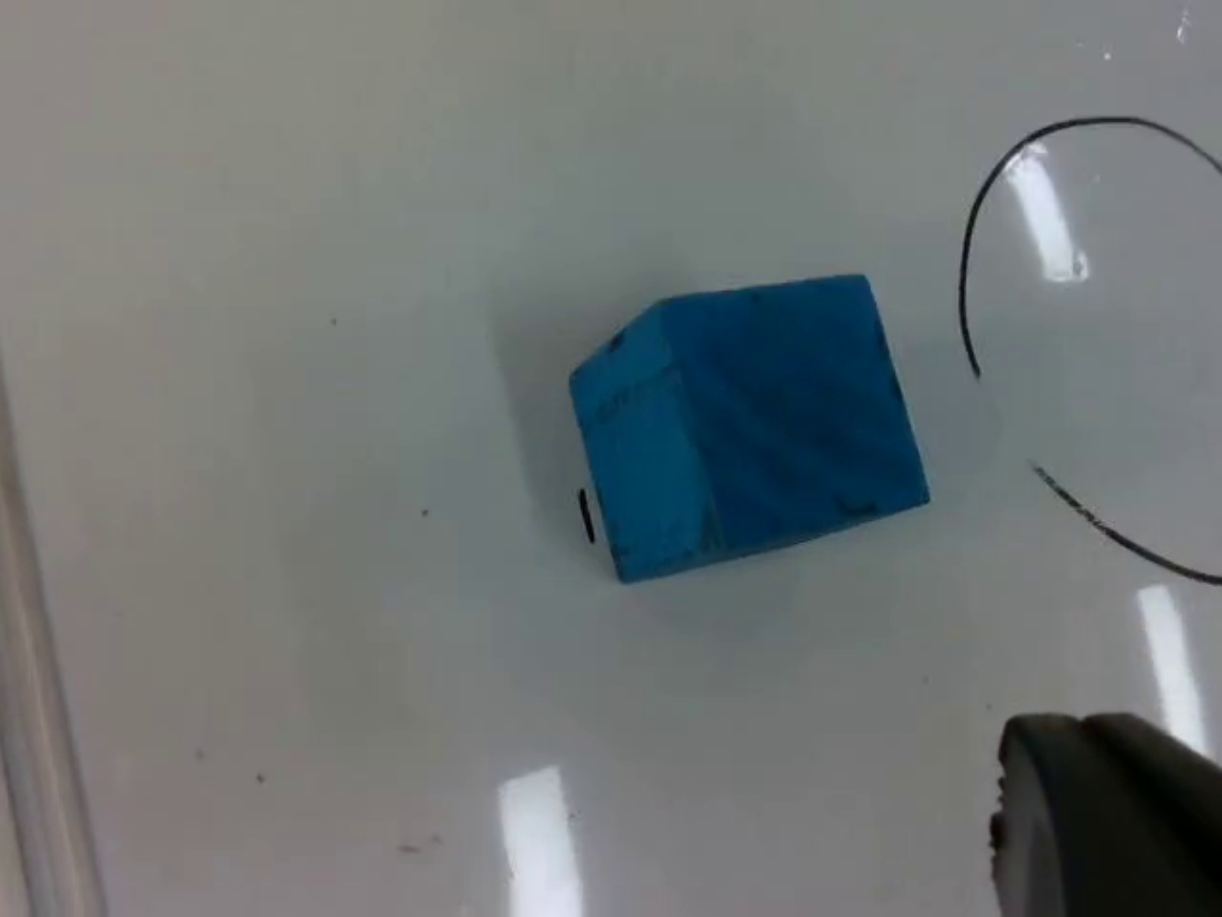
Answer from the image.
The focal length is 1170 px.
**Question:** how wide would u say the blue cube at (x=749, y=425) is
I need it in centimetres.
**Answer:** about 6.9 centimetres

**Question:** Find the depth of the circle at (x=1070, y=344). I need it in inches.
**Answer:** about 13.0 inches

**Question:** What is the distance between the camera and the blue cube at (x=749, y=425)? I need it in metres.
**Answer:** about 0.223 metres

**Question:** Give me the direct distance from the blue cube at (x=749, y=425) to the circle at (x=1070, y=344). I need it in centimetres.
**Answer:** about 15.0 centimetres

